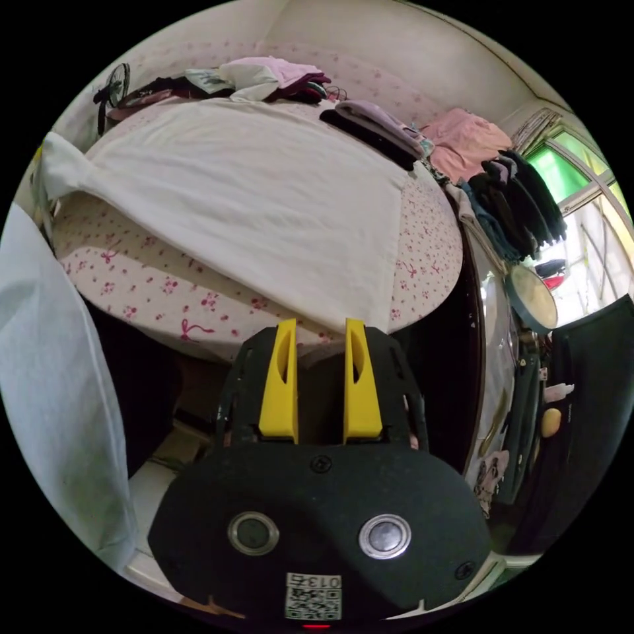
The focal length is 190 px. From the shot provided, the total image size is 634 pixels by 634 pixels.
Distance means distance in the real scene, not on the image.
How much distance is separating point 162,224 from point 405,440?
29.5 centimetres

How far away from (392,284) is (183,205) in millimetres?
317

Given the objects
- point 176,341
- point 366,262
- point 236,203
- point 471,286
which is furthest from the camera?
point 471,286

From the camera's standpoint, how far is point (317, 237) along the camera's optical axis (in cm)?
23.4

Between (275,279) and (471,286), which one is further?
(471,286)

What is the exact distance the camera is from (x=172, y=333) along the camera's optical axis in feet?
0.484

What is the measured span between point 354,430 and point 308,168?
38.8 centimetres

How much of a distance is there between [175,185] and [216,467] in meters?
0.327

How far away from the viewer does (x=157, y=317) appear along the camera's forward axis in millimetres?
144

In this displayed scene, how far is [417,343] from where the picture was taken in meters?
0.661

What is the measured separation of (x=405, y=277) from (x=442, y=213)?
442 millimetres

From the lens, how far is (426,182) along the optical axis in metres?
0.528

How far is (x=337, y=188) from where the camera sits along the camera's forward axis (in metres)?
0.285

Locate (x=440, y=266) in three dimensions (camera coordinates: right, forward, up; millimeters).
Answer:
(270, 348, 121)

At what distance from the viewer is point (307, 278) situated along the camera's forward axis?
0.210 m

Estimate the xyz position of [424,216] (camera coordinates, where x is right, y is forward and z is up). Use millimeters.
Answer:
(279, 395, 273)

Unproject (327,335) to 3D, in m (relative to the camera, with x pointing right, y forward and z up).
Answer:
(0.011, 0.203, -0.016)

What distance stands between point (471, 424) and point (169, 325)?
1.760 feet

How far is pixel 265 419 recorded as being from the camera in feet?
0.204

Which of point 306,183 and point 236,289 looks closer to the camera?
point 236,289

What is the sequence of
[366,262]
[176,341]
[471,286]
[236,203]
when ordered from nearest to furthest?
[176,341]
[236,203]
[366,262]
[471,286]

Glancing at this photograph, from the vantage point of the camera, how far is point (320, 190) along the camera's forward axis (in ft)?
0.872
